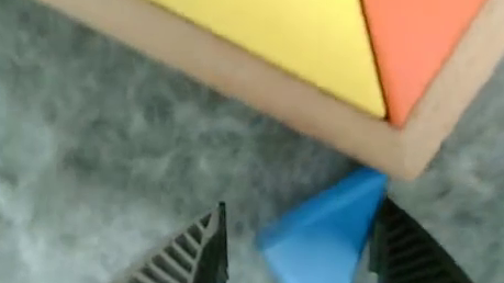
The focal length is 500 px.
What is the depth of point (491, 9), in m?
0.092
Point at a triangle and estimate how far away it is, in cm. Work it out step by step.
Pixel: (321, 249)
Edges: (268, 227), (359, 258)
Apparent size = √((359 - 268)² + (258 - 227)²) = 96 px
Physical size ≈ 2.2 cm
Distance = focal length · physical size / apparent size = 500 · 2.2 / 96 = 11.5 cm
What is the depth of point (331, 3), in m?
0.092
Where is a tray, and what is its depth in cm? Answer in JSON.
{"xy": [196, 70], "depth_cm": 9.6}
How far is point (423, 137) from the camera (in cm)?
10.2
